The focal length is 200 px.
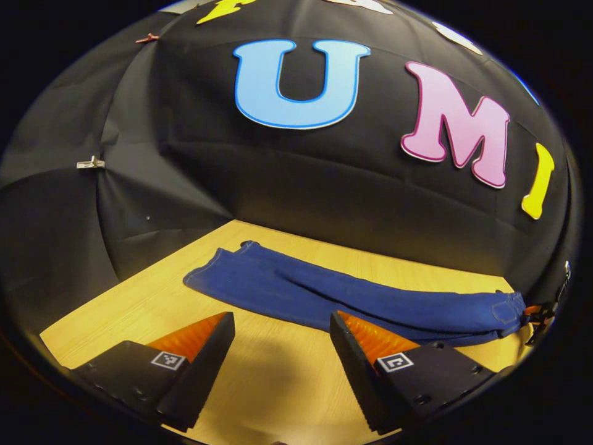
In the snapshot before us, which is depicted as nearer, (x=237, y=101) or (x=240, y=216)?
(x=237, y=101)

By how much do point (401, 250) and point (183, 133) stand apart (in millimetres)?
767

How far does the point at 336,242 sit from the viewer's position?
0.582m

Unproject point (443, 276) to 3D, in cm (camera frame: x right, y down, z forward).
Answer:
(47.0, 18.9, 47.6)

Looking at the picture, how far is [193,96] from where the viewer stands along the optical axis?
1.321 feet

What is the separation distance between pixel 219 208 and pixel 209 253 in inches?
8.22

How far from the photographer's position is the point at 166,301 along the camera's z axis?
0.951 ft

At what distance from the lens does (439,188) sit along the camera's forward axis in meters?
0.387

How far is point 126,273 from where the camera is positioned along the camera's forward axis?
504mm

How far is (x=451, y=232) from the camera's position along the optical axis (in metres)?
0.437

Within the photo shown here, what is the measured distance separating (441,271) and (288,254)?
50.4 cm

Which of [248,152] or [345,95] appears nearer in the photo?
[345,95]

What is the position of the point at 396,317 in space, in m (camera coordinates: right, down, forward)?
(0.205, 0.216, 0.319)

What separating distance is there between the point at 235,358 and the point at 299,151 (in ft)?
1.582

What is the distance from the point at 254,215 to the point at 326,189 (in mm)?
248

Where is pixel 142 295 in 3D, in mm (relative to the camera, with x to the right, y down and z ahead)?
(-305, 166, 279)

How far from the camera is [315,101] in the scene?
0.358 meters

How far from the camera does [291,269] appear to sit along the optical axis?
43.5 cm

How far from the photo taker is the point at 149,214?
1.795 ft

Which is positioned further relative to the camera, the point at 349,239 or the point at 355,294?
the point at 349,239

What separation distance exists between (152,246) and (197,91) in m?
0.607
